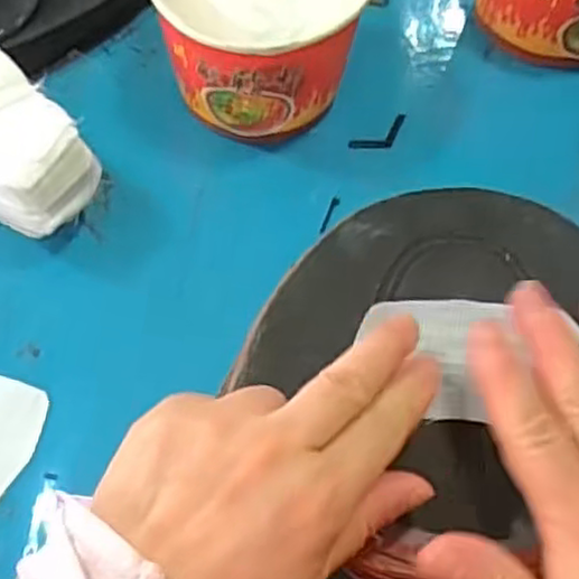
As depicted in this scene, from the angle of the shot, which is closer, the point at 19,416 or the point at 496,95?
the point at 19,416

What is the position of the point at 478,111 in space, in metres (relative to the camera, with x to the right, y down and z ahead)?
(0.113, -0.107, 0.484)

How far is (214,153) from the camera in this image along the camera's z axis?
18.48 inches

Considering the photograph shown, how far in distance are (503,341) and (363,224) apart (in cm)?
9.9

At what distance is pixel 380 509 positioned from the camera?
27.8cm

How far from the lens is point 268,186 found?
17.99 inches

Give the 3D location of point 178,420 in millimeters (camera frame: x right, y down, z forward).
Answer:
(-37, 44, 262)

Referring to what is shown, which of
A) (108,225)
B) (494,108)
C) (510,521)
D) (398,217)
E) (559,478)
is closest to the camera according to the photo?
(559,478)

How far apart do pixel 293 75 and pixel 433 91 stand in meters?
0.113

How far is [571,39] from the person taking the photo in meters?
0.483

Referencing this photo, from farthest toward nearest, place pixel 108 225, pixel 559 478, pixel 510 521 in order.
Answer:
1. pixel 108 225
2. pixel 510 521
3. pixel 559 478

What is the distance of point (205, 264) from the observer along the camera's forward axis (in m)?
0.426

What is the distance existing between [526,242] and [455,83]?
176mm

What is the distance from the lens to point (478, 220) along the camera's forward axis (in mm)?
364

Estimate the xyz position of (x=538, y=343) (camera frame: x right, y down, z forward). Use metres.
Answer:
(0.091, 0.020, 0.291)

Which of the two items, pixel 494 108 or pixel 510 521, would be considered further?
pixel 494 108

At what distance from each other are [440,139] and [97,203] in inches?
7.97

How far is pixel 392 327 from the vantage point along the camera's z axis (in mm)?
300

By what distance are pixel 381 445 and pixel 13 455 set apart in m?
0.188

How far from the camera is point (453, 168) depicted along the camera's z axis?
0.461 metres

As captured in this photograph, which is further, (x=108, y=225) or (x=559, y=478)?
(x=108, y=225)

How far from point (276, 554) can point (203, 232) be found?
226 mm

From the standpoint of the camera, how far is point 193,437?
0.848ft
